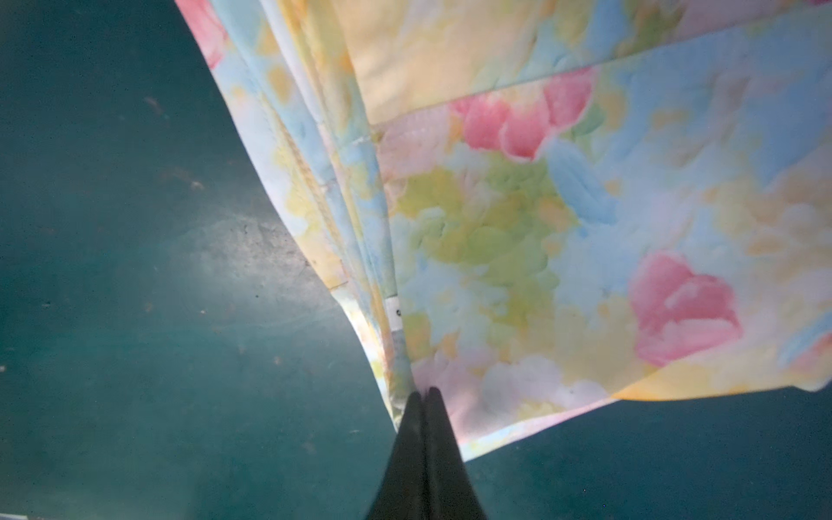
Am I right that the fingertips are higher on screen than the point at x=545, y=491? yes
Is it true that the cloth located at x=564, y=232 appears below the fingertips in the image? no
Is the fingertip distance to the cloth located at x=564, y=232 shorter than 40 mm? no
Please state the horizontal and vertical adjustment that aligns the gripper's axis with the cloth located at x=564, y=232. right 49 mm, then up 46 mm
